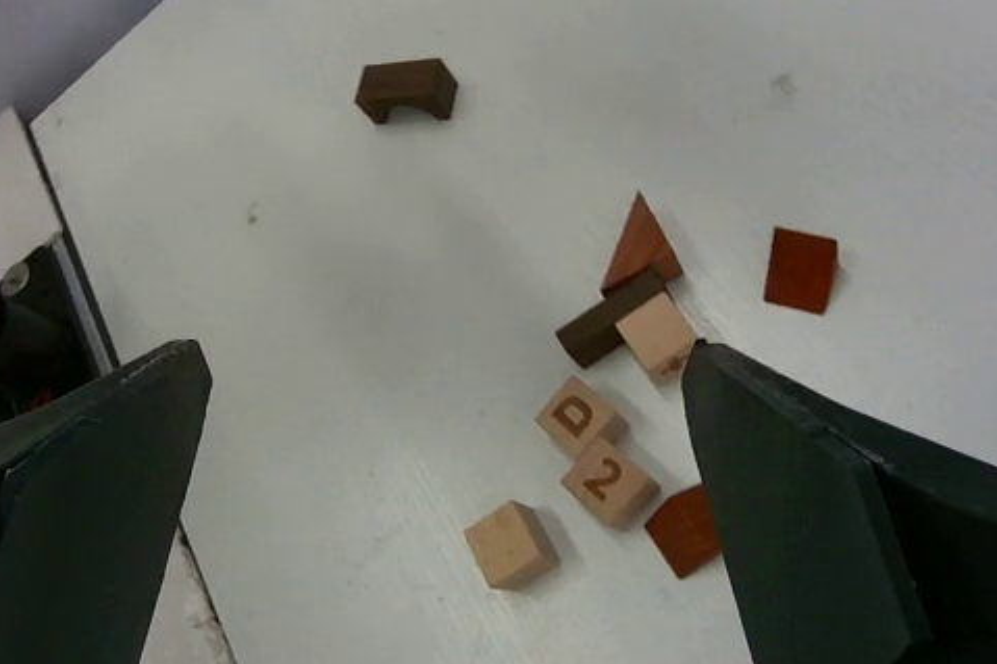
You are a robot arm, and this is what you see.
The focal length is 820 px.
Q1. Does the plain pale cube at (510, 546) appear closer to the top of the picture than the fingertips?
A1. No.

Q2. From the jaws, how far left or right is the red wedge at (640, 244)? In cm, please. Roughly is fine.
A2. Around 10 centimetres right.

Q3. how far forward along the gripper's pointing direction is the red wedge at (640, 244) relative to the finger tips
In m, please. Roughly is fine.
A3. 0.19 metres more.

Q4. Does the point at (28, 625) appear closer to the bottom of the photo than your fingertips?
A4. Yes.

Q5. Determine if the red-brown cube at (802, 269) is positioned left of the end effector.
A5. No

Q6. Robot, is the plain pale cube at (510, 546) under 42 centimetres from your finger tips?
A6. Yes

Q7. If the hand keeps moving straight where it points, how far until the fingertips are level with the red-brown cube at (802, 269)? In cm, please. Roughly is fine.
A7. I'd say 17 centimetres.

